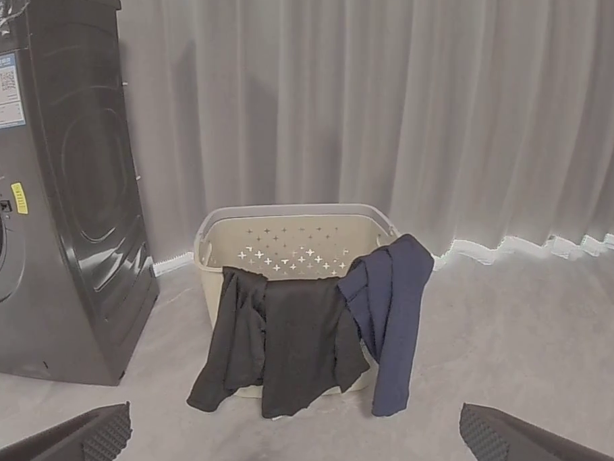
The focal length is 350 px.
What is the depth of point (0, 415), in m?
0.634
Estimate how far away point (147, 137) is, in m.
1.022
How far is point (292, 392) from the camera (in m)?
0.632
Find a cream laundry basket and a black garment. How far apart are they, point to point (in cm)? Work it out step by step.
Cream laundry basket: pixel (278, 241), depth ~ 83.2 cm
Black garment: pixel (283, 335), depth ~ 58.4 cm
Gap across the image ~ 15.3 cm
Depth gap = 83.2 - 58.4 = 24.8 cm
Straight-line distance = sqrt(gap across the image**2 + depth gap**2) = sqrt(15.3**2 + 24.8**2) = 29.1 cm
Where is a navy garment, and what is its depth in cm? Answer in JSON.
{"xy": [382, 288], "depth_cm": 56.6}
